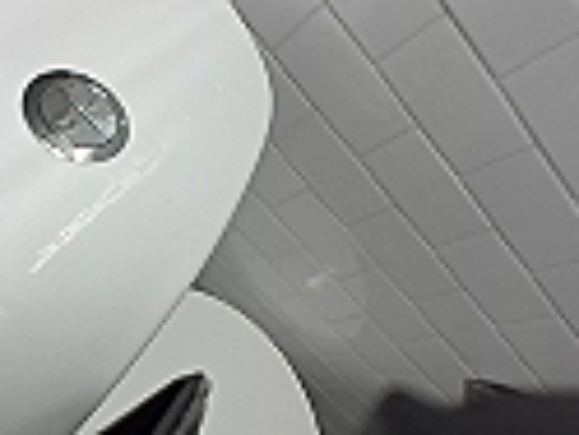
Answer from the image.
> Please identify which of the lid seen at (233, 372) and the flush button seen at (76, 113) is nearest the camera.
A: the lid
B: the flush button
B
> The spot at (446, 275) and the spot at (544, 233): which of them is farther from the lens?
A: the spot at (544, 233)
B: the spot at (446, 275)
B
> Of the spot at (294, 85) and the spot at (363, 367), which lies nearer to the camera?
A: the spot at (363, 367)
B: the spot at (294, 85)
B
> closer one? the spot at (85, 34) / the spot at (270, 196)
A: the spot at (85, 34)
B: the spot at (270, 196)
A
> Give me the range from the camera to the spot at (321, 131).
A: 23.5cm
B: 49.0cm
B
